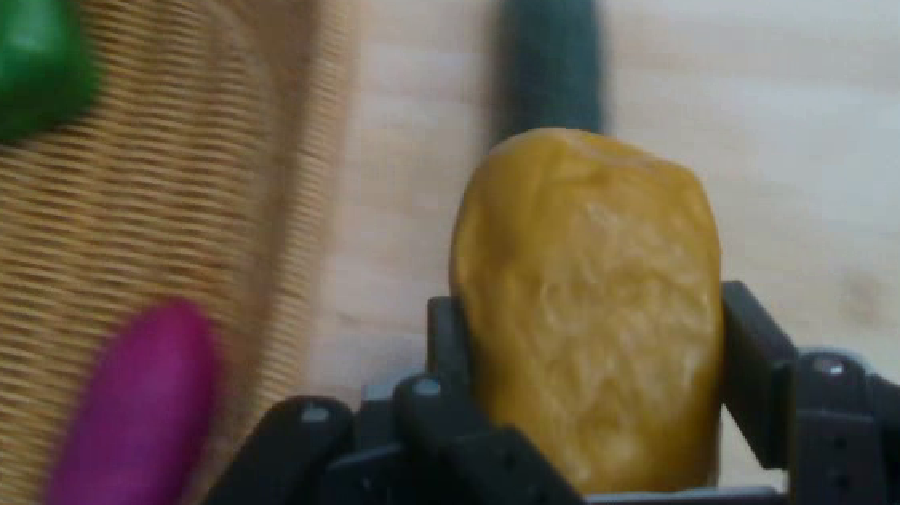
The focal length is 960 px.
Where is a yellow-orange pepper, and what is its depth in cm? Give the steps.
Pixel: (587, 299)
Opposite edges: (465, 314), (721, 305)
Size in pixels = sqrt((721 - 465)**2 + (314 - 305)**2) = 256 px
True size ~ 4.4 cm
Depth = focal length * true size / size in pixels = 960 * 4.4 / 256 = 16.5 cm
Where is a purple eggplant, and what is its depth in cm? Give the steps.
Pixel: (135, 435)
Opposite edges: (73, 415), (195, 467)
Size in pixels = sqrt((195 - 73)**2 + (467 - 415)**2) = 133 px
True size ~ 4.1 cm
Depth = focal length * true size / size in pixels = 960 * 4.1 / 133 = 29.6 cm
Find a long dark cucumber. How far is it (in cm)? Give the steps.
Pixel: (553, 31)
Opposite edges: (497, 30), (600, 30)
Size in pixels = 600 - 497 = 103 px
True size ~ 4.3 cm
Depth = focal length * true size / size in pixels = 960 * 4.3 / 103 = 40.1 cm
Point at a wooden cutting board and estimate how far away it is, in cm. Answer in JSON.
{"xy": [796, 115], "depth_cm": 36.8}
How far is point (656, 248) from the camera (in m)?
0.167
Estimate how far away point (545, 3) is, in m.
0.378
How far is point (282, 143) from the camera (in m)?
0.377
